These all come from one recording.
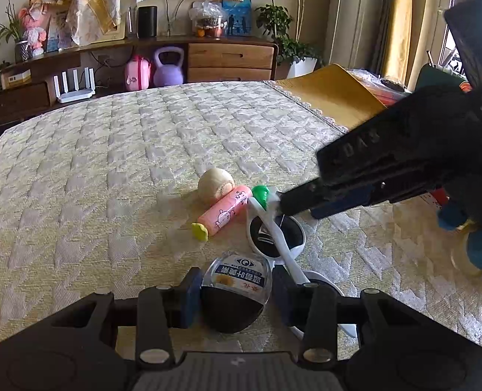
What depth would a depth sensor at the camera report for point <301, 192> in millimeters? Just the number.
163

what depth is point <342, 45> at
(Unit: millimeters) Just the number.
1518

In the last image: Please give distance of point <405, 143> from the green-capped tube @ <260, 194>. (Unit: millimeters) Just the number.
123

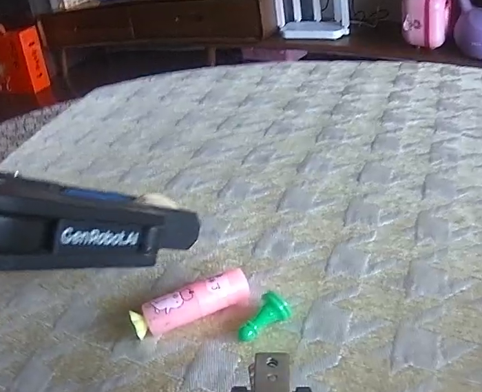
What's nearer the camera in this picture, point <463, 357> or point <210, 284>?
point <463, 357>

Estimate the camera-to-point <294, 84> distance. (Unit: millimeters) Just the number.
492

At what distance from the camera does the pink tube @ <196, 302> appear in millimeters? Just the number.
242

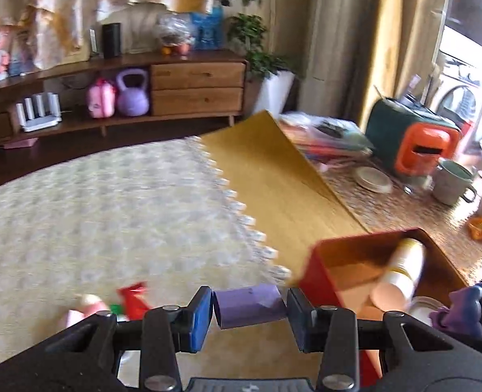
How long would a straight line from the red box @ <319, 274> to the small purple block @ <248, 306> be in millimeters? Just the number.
183

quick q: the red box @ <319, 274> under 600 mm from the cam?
Yes.

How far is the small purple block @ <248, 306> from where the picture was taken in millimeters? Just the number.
133

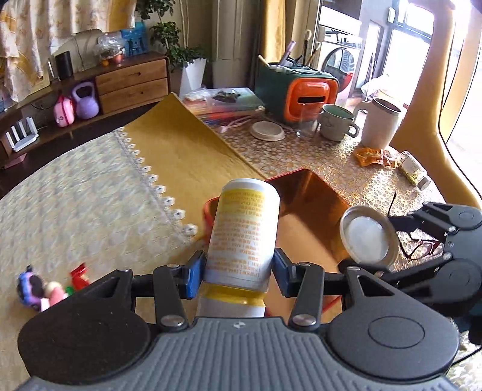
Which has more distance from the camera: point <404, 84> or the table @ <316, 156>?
point <404, 84>

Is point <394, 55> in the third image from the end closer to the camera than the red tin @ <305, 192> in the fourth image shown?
No.

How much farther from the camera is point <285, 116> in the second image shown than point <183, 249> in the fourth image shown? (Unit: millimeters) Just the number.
136

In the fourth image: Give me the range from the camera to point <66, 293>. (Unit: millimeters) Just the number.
216

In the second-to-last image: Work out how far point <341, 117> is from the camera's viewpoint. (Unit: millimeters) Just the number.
1762

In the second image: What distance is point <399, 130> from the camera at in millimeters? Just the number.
388

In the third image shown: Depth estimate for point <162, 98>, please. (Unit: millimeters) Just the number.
1546

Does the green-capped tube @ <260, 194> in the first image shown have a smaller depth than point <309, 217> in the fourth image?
Yes.

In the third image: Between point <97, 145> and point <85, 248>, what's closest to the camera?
point <85, 248>

